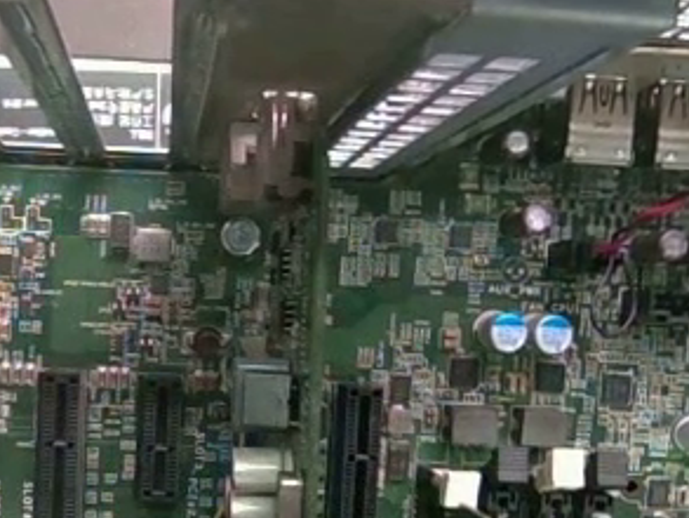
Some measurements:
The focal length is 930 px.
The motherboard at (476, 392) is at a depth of 0.204 meters.
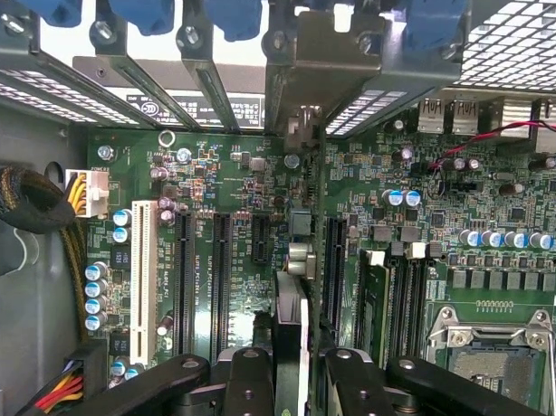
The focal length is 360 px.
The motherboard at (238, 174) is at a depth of 0.194 meters.
